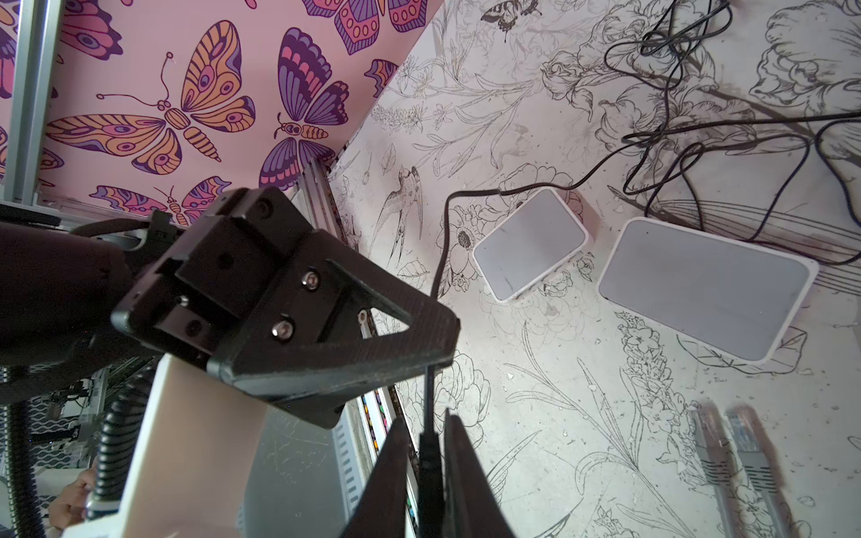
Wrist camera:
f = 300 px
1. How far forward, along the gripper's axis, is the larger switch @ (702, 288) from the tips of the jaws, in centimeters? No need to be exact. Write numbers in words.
Twelve centimetres
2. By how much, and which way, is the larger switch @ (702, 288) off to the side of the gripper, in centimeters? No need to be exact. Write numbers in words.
Right by twenty centimetres
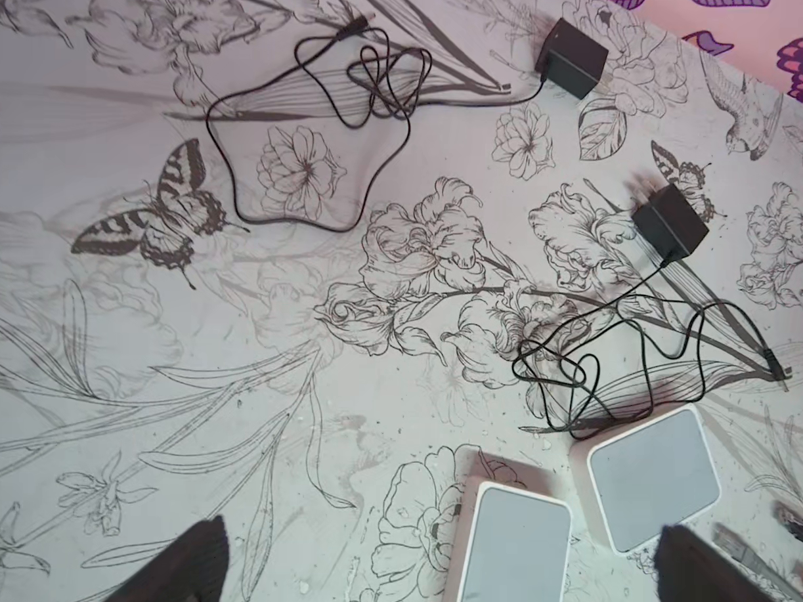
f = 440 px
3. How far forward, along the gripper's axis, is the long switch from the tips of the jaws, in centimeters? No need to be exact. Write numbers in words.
Ten centimetres
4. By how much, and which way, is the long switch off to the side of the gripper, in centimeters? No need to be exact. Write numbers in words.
Right by four centimetres
